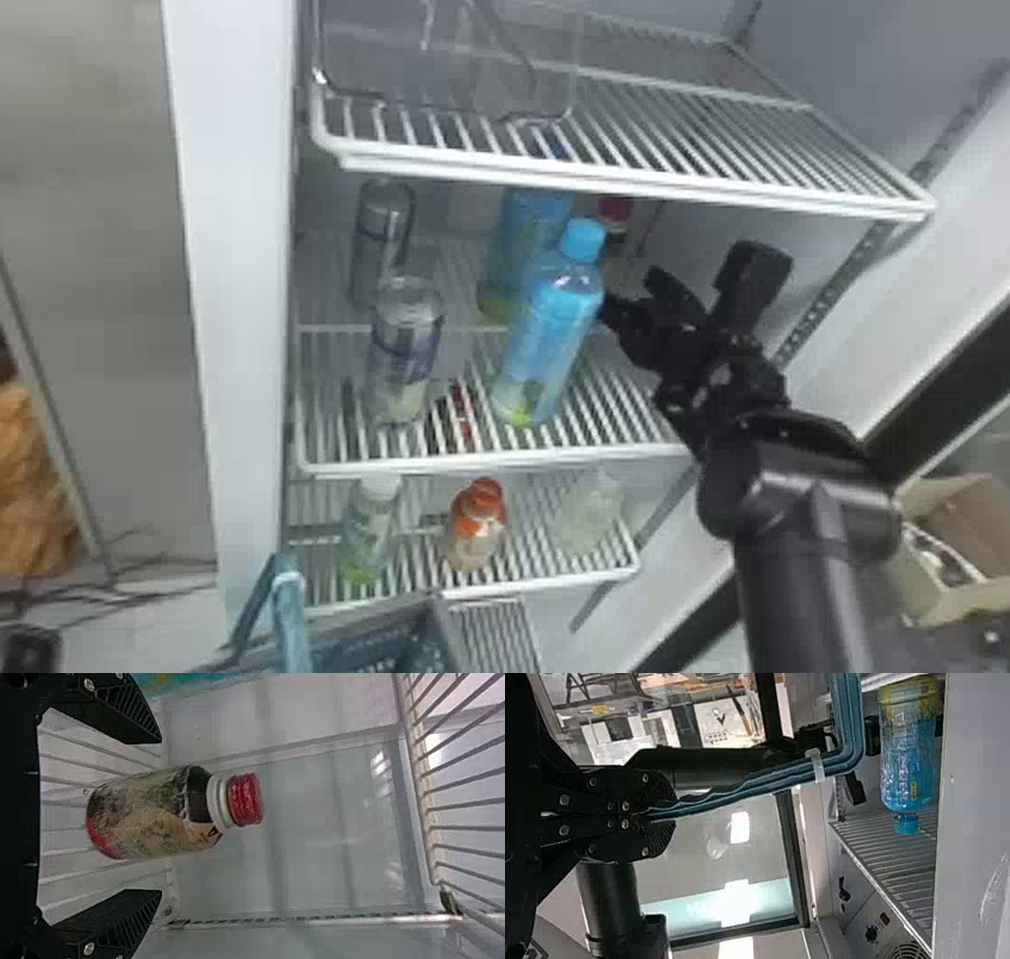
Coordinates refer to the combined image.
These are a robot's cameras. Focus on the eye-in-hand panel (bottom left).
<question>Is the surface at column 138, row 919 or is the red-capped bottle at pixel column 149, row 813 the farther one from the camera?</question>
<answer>red-capped bottle at pixel column 149, row 813</answer>
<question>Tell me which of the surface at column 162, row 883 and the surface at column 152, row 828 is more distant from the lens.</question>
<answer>surface at column 162, row 883</answer>
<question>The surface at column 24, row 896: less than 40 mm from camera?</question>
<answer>No</answer>
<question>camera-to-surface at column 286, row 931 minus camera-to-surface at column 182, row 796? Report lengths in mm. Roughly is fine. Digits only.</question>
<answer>74</answer>
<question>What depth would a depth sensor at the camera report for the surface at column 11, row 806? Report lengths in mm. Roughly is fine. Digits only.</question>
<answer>80</answer>
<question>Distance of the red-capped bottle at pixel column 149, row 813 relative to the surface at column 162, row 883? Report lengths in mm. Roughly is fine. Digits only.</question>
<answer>150</answer>
